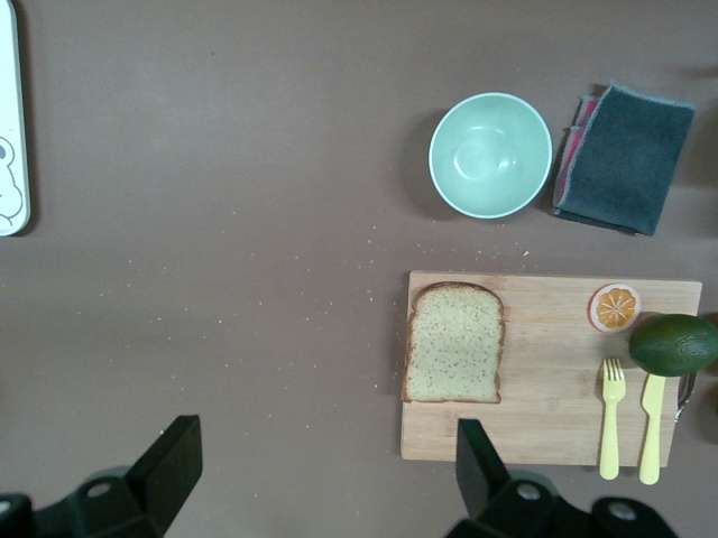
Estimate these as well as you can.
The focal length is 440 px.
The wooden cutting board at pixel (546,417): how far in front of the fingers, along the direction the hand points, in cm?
The wooden cutting board at pixel (546,417): 34 centimeters.
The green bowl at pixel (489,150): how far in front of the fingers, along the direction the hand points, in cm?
The green bowl at pixel (489,150): 31 centimeters.
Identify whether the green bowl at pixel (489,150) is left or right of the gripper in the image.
Should be right.
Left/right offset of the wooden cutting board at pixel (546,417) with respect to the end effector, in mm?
237 millimeters to the right or so.
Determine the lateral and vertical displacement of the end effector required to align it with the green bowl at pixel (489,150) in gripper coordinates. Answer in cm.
Move the gripper 15 centimeters to the right and 15 centimeters up.
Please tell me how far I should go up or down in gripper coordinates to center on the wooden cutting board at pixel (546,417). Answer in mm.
Go 158 millimeters down.
